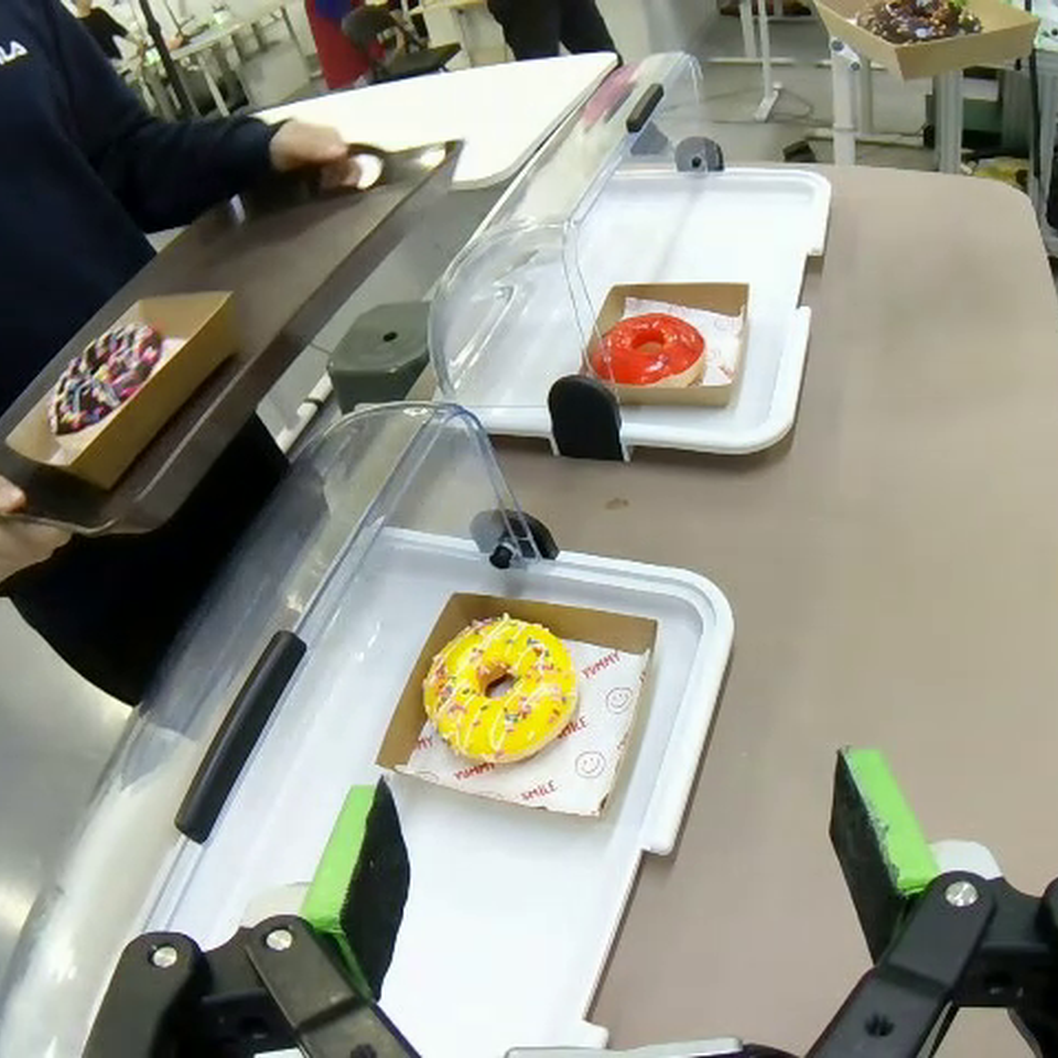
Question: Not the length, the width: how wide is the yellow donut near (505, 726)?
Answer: Around 90 millimeters

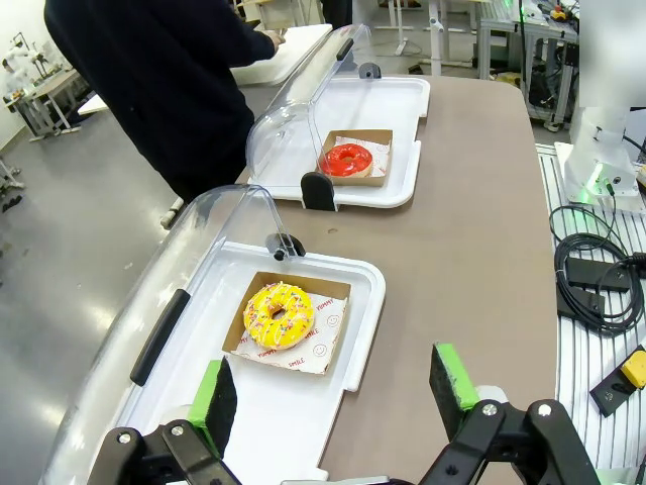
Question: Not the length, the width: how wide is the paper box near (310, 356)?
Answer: Around 145 millimeters

